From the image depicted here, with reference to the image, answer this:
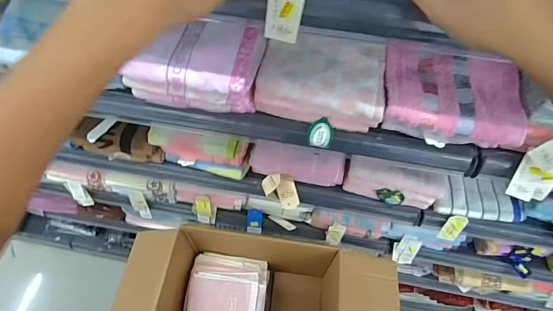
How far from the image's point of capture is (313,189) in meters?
0.836

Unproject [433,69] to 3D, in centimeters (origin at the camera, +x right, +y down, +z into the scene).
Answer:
(23.7, -12.9, 52.3)

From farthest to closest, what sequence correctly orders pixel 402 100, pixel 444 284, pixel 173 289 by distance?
pixel 444 284 → pixel 173 289 → pixel 402 100

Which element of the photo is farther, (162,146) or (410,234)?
(410,234)

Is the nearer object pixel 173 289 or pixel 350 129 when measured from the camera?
pixel 350 129

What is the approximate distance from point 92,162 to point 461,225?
0.864 m

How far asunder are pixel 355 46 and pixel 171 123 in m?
0.389

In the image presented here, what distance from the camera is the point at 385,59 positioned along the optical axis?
0.535 metres

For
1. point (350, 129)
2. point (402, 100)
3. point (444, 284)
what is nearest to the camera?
point (402, 100)

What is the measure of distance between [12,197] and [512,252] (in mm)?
1032

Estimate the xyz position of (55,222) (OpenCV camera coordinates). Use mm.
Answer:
(-916, 280, 1437)

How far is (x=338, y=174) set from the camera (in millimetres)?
713

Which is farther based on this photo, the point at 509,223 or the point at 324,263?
the point at 324,263

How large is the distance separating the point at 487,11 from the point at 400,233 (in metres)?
0.736

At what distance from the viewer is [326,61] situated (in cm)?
52.7

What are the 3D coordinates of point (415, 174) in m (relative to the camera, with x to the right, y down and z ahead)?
(0.275, 0.037, 0.686)

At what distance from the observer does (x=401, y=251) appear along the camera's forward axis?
941 millimetres

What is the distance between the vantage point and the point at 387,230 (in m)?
0.896

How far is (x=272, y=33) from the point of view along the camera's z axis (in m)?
0.384

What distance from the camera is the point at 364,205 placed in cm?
81.4

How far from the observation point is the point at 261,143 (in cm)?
69.9

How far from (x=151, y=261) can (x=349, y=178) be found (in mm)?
500

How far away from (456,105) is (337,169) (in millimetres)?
275
